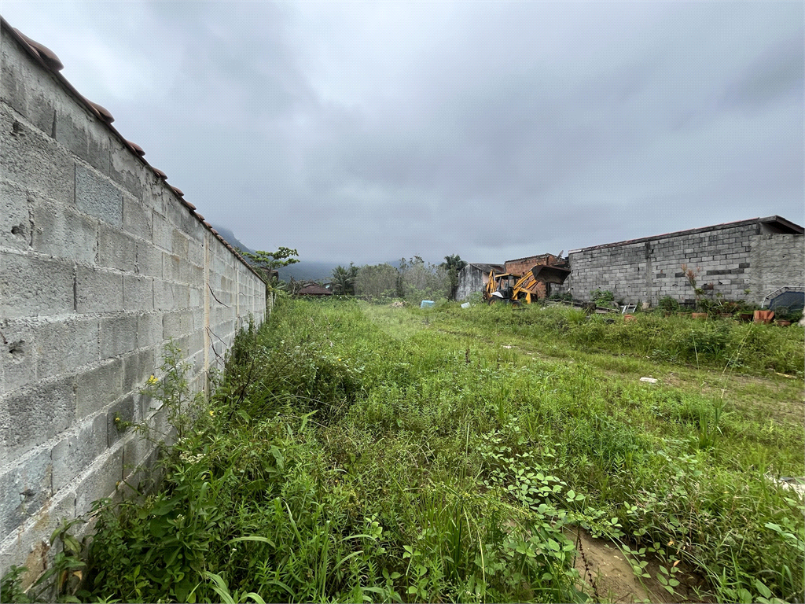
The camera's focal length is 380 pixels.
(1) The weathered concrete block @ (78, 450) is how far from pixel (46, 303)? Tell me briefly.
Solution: The segment joining pixel (46, 303) and the weathered concrete block @ (78, 450) has a length of 0.63 m.
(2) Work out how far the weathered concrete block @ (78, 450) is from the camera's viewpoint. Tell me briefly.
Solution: Looking through the camera, the weathered concrete block @ (78, 450) is about 1.58 m away.
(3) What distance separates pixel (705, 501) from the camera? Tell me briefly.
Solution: The camera is separated from pixel (705, 501) by 1.83 m.
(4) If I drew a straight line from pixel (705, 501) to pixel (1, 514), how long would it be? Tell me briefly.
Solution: The vector from pixel (705, 501) to pixel (1, 514) has a length of 3.05 m.
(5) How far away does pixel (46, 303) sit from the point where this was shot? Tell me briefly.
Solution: The estimated depth of pixel (46, 303) from the camera is 1.53 m.
